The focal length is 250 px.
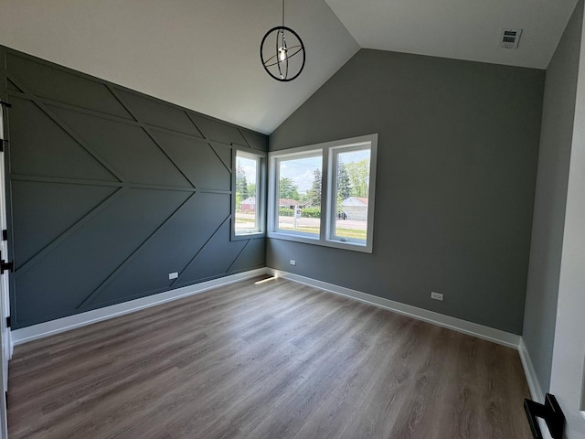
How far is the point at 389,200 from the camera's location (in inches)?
137

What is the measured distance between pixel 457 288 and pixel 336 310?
1505 millimetres

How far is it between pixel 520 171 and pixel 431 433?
102 inches

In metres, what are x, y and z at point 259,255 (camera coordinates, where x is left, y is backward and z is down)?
(0.66, -4.96, 0.72)

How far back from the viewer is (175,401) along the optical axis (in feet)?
6.05

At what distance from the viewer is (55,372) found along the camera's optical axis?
82.7 inches

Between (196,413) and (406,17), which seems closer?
(196,413)

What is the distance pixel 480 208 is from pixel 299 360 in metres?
2.57

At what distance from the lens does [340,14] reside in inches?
116

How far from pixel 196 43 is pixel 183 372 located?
3356 millimetres

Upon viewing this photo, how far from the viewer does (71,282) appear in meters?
2.77

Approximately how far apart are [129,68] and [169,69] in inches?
16.4

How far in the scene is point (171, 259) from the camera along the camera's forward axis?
11.9ft

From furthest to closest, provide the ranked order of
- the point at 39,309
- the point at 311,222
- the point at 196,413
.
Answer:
the point at 311,222 → the point at 39,309 → the point at 196,413

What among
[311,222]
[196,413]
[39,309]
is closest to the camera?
[196,413]

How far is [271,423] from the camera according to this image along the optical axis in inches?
66.1

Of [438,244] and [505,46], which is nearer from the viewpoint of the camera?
[505,46]

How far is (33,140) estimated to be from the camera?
97.5 inches

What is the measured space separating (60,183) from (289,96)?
3233mm

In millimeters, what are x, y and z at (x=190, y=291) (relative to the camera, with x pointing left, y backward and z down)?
(1577, -3873, 1110)

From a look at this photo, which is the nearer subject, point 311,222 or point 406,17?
point 406,17

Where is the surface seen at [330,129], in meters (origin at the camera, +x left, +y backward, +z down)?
(-0.62, -4.06, -1.46)

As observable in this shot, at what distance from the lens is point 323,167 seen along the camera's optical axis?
13.7 feet
